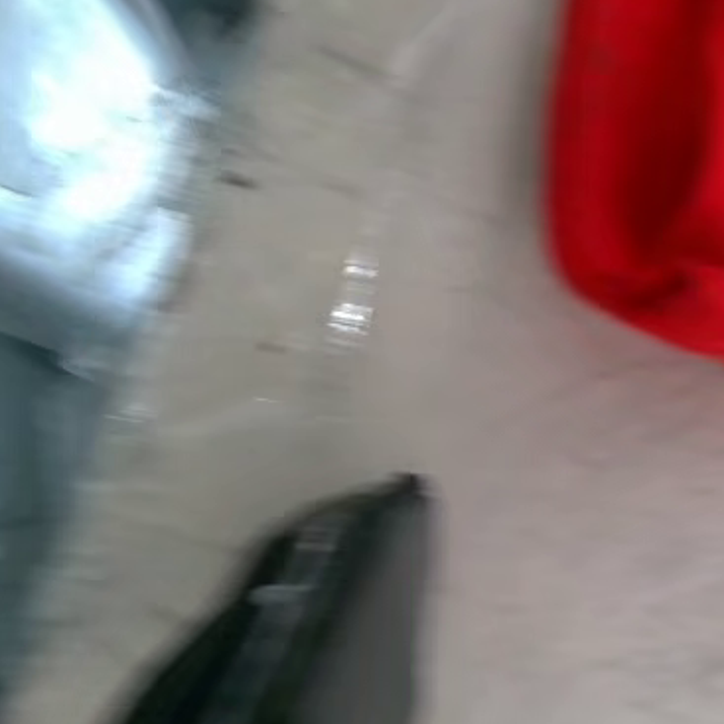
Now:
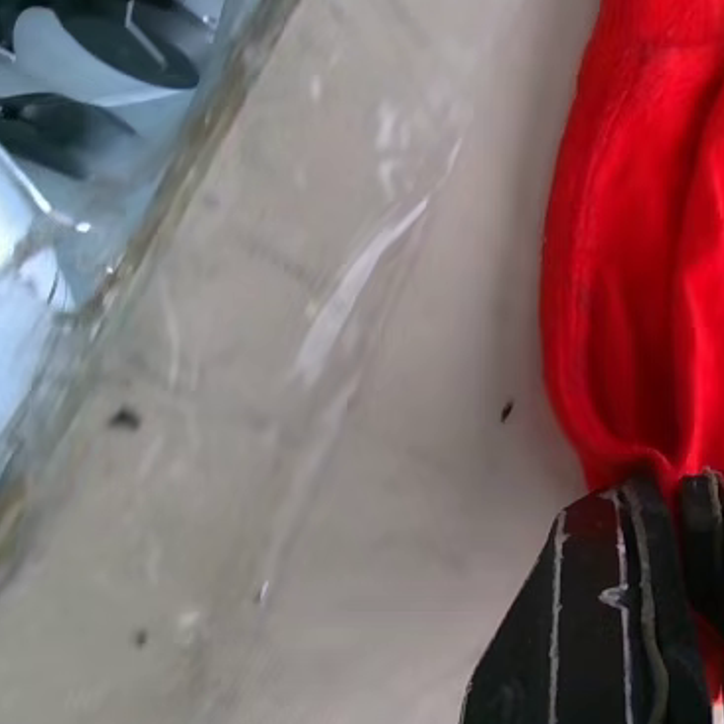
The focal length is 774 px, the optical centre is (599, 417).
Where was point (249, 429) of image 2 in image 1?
[334, 190]
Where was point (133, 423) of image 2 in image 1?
[247, 186]
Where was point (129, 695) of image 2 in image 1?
[272, 388]
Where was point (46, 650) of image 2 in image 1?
[209, 347]
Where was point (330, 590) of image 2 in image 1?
[418, 322]
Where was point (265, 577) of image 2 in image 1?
[363, 307]
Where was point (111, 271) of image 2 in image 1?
[216, 73]
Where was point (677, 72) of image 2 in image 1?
out of view
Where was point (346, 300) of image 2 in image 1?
[397, 86]
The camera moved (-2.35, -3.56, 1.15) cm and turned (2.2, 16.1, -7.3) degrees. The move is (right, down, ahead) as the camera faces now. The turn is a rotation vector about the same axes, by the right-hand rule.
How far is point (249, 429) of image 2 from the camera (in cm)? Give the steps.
Match in image 1: (334, 190)
Lens distortion: small
With the camera's turn undone = (334, 190) rotated by (-2.2, -16.1, 7.3) degrees = (99, 140)
Parallax in y = 140 - 429 = -289 px
Pixels from centre = 140 - 417 = -277 px
Depth = (focal length * move down - pixels from centre * move ahead) / parallax = (774 * (-3.56) - (-277) * 1.15) / (-289) = (-2755.44 - (-318.55)) / (-289) = -2436.89 / (-289) = 8.4 cm
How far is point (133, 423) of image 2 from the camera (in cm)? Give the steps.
Match in image 1: (247, 186)
Lens distortion: small
With the camera's turn undone = (247, 186) rotated by (-2.2, -16.1, 7.3) degrees = (-15, 112)
Parallax in y = 112 - 423 = -311 px
Pixels from centre = 112 - 417 = -305 px
Depth = (focal length * move down - pixels from centre * move ahead) / parallax = (774 * (-3.56) - (-305) * 1.15) / (-311) = (-2755.44 - (-350.75)) / (-311) = -2404.69 / (-311) = 7.7 cm
